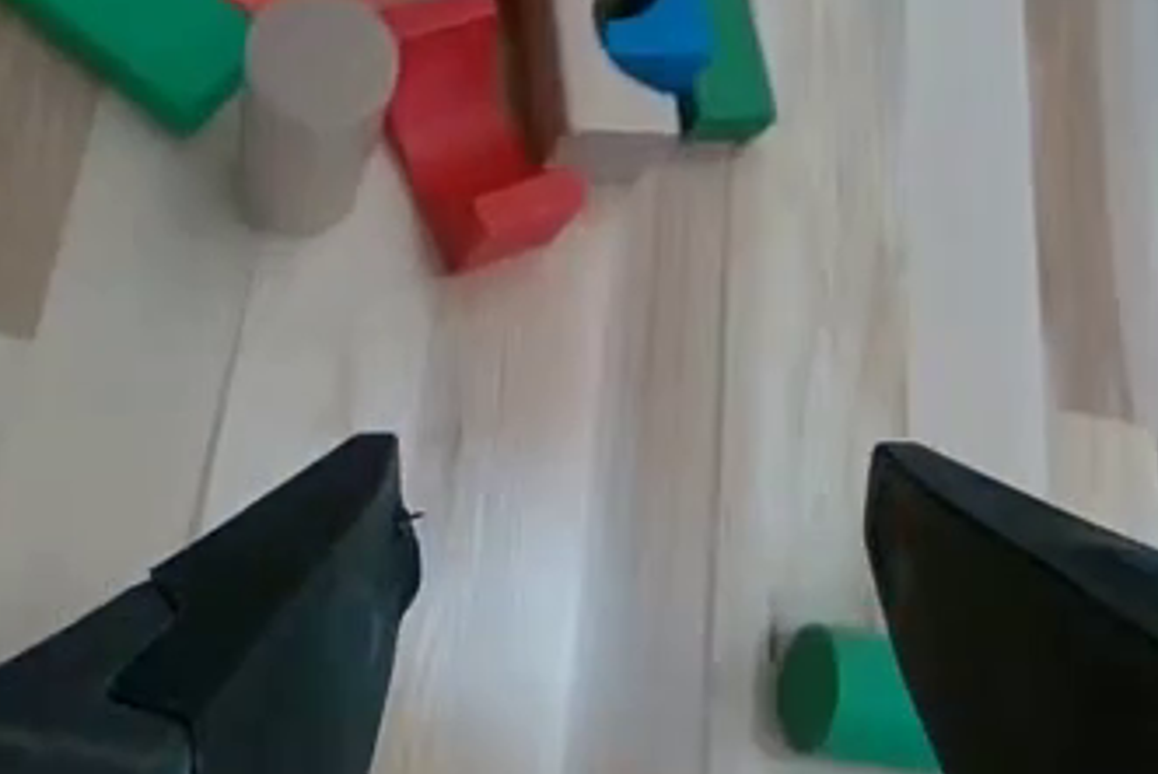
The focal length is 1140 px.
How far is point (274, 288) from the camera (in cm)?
26.9
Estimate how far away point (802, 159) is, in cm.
32.4
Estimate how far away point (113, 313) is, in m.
0.26
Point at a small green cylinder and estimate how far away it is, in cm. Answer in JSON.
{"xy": [848, 698], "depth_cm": 25.3}
